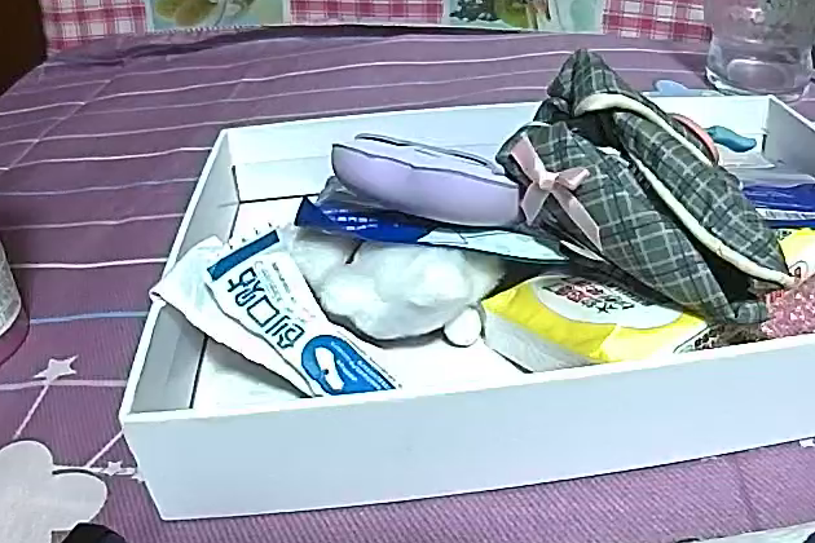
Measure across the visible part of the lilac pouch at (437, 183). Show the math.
Physical size ≈ 6.0 cm
Edges: (332, 161), (519, 201)
Size in pixels = sqrt((519 - 332)^2 + (201 - 161)^2) = 191 px
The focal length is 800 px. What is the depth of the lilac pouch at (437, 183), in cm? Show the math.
Depth = focal length * physical size / size in pixels = 800 * 6.0 / 191 = 25.1 cm
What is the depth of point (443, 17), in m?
0.59
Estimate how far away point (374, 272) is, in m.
0.24
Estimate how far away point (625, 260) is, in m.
0.23
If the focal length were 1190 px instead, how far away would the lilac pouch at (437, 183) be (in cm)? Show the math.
Depth = focal length * physical size / size in pixels = 1190 * 6.0 / 191 = 37.4 cm
